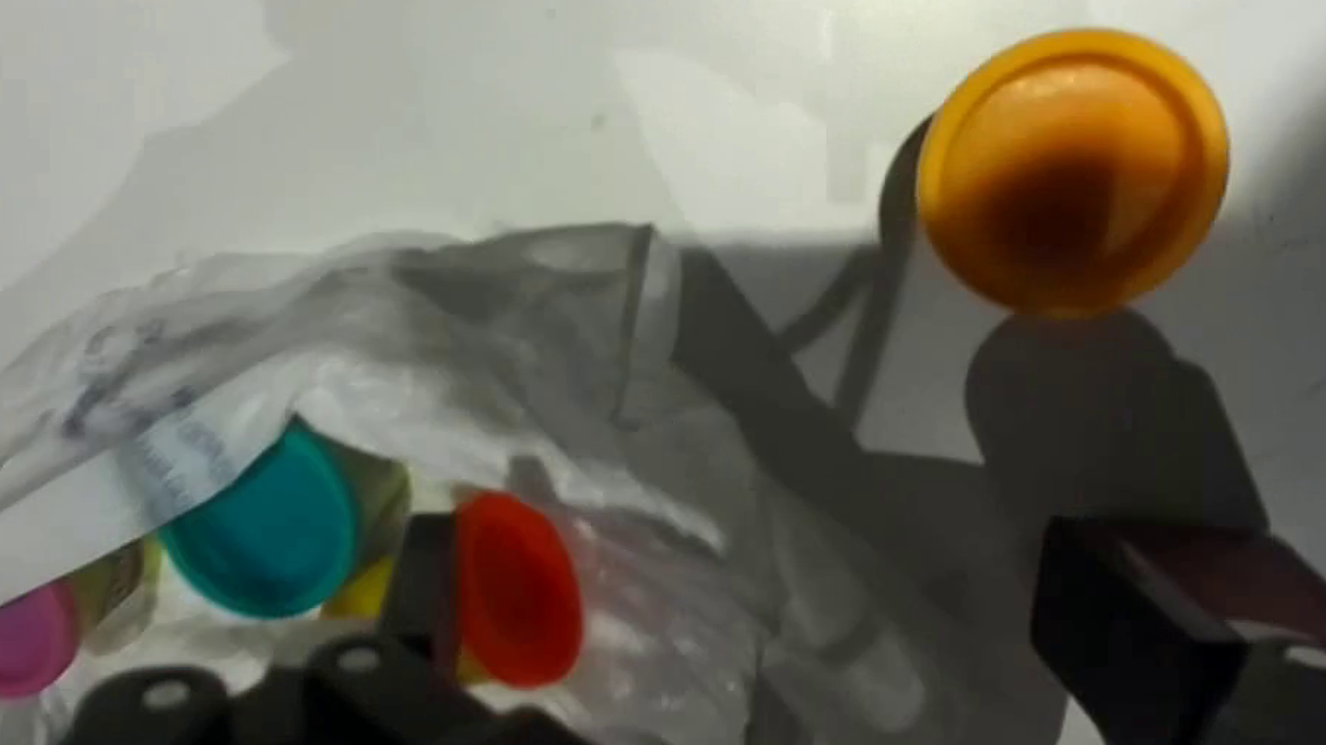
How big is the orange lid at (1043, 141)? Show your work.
Actual span ≈ 5.1 cm
Edges: (973, 71), (1174, 272)
Apparent span = √((1174 - 973)² + (272 - 71)²) = 284 px
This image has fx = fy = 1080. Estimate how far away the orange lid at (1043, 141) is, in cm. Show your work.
Depth = focal length × actual span / apparent span = 1080 × 5.1 / 284 = 19.4 cm
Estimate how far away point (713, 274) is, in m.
0.27
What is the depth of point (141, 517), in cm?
24.1
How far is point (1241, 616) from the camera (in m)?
0.21
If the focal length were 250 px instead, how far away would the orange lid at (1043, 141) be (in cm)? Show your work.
Depth = focal length × actual span / apparent span = 250 × 5.1 / 284 = 4.5 cm
